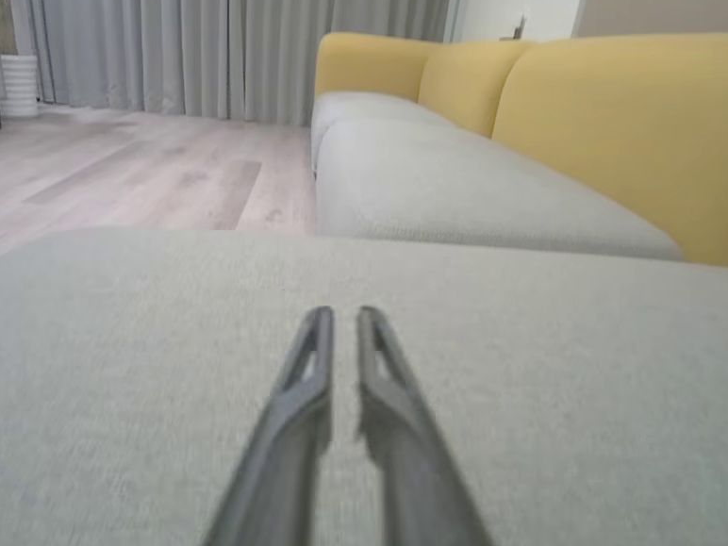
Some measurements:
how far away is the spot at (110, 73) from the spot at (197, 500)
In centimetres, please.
395.3 centimeters
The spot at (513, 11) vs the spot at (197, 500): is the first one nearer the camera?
No
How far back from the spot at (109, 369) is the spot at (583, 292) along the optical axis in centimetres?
14.9 centimeters
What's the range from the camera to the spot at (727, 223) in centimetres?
73.4 centimeters
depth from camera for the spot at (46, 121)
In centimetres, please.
274.3 centimeters
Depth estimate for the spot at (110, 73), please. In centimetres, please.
333.0 centimeters
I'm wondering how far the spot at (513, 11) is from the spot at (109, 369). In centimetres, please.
261.9 centimeters
